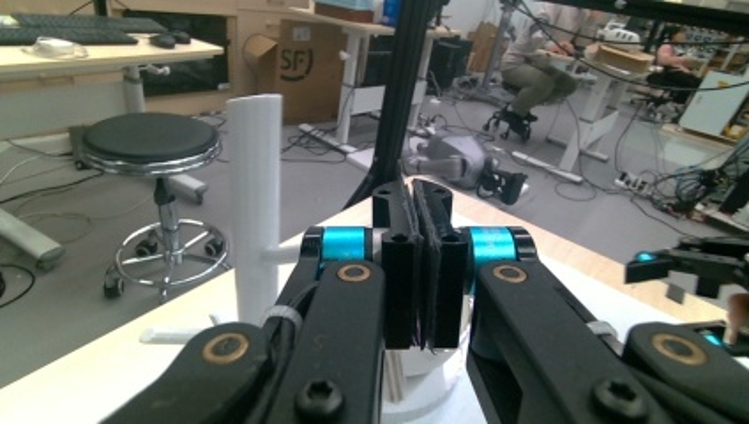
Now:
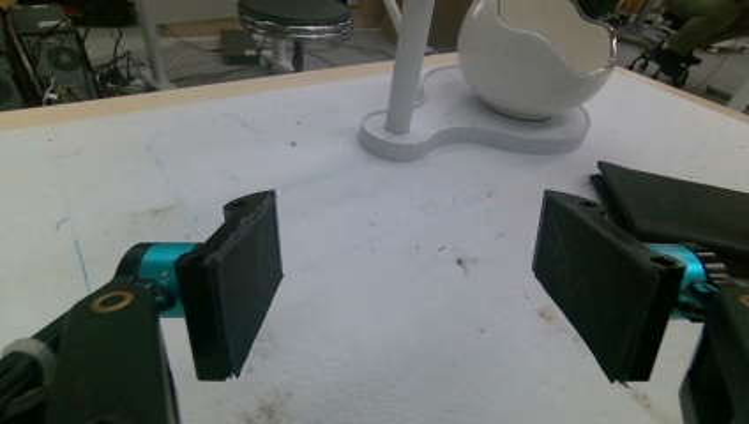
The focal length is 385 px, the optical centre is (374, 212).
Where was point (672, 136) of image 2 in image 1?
hidden
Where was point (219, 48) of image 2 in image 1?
[69, 151]
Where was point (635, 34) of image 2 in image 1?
[485, 94]
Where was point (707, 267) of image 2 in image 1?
on the gripper
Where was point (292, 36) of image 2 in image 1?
[152, 173]
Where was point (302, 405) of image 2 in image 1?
out of view
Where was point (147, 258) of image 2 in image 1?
on the gripper
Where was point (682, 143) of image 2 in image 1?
hidden
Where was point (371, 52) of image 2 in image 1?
hidden
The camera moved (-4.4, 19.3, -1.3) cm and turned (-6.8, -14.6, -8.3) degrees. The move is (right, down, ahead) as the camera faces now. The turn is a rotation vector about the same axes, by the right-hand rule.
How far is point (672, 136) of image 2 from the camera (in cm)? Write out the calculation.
Same point in image 1: hidden, so can't triangulate
Estimated depth: about 40.2 cm
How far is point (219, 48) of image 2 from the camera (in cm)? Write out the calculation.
Same point in image 1: (69, 151)
Lens distortion: small
Corrected for the turn = (69, 151) rotated by (6.8, 14.6, 8.3) degrees = (211, 83)
Shift in y = 83 - 48 = 35 px
Pixels from centre = 83 - 212 = -129 px
Depth = (focal length * move down - pixels from centre * move ahead) / shift = (385 * 19.3 - (-129) * (-1.3)) / 35 = (7430.5 - 167.7) / 35 = 7262.8 / 35 = 207.5 cm
